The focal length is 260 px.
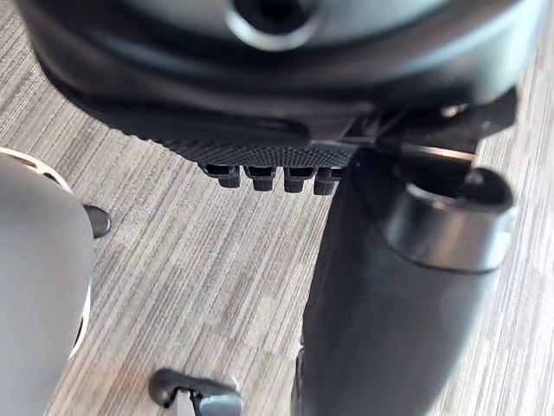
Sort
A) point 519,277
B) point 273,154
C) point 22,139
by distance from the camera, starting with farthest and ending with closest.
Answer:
point 519,277, point 22,139, point 273,154

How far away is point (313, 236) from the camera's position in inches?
25.49

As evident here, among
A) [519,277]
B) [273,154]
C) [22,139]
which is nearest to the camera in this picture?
[273,154]

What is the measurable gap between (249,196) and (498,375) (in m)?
1.021

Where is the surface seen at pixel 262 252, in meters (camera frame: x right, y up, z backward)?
(-0.059, -0.072, -0.603)

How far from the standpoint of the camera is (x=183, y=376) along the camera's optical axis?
1.724ft

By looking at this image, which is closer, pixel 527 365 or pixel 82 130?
pixel 82 130

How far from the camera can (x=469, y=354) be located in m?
0.813

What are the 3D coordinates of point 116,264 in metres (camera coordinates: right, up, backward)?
(-0.338, -0.084, -0.508)

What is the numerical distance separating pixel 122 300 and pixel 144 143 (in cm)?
31.9

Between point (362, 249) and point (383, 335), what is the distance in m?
0.020

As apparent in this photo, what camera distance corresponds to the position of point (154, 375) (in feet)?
1.708

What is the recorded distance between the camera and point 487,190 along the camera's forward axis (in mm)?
46

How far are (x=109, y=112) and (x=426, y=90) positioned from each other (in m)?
0.058

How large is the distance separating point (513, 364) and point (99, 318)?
1259 mm

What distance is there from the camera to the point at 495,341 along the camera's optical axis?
853mm

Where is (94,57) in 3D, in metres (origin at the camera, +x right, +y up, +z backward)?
(-0.031, 0.026, -0.040)

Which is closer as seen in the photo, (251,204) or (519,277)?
(251,204)

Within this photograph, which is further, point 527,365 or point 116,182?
point 527,365

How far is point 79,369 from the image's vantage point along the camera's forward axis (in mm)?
483

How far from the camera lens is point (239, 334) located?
0.578 meters

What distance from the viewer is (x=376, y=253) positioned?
0.173ft

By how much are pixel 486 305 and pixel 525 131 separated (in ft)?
2.182
